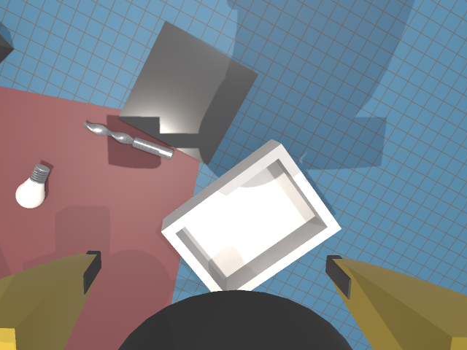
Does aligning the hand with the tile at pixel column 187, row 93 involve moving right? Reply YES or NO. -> NO.
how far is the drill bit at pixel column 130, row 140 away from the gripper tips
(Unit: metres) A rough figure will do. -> 0.15
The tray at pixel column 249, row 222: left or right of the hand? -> right
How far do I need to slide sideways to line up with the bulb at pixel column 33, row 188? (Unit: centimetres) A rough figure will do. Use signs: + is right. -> -14
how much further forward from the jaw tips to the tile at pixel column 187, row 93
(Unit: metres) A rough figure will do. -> 0.13
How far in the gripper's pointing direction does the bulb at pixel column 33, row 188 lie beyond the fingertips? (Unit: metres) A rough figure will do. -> 0.12
